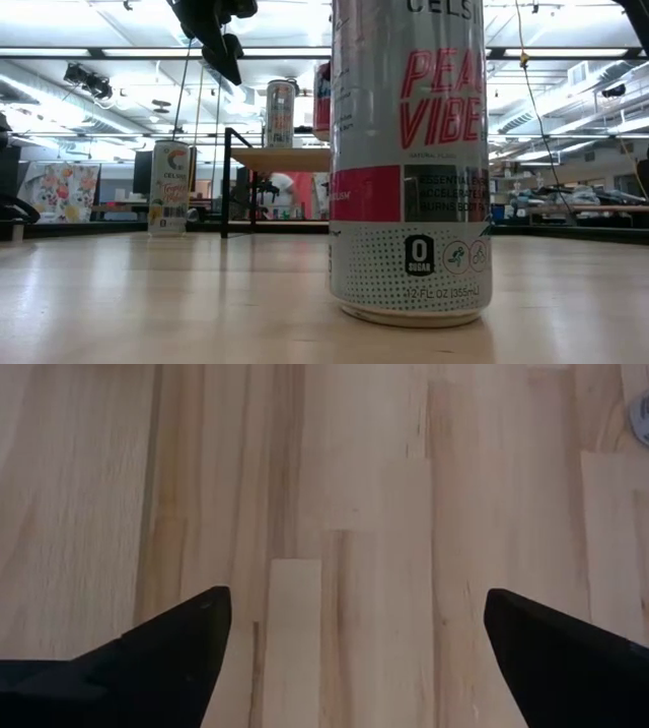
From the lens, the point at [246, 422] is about 35.4 centimetres away.
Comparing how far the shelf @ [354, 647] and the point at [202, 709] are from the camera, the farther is the shelf @ [354, 647].
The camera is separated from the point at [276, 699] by 32.7 centimetres.
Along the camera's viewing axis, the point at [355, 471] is 35.4 centimetres out.
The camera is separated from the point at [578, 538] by 35.9 centimetres.
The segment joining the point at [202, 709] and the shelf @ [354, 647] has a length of 25.8 centimetres.
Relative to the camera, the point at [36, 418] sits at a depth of 19.7 centimetres.
